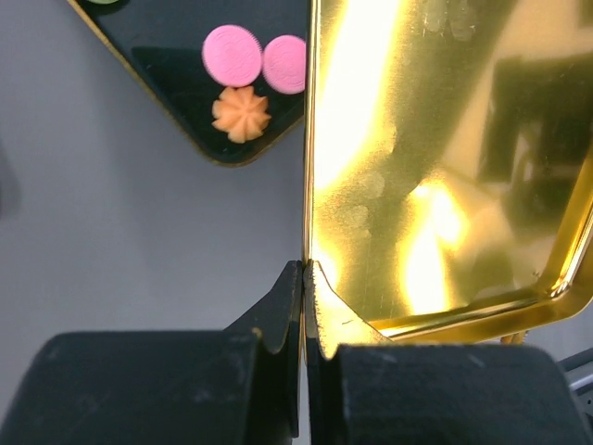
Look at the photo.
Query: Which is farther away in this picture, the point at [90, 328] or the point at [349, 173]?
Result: the point at [90, 328]
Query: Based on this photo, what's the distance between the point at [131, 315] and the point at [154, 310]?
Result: 1.6 cm
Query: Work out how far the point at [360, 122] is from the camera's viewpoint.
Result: 15.1 cm
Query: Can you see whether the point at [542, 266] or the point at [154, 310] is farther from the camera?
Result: the point at [154, 310]
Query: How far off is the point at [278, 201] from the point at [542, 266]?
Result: 19.0 cm
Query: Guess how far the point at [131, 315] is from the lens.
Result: 26.6 cm
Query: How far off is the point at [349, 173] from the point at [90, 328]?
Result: 22.2 cm
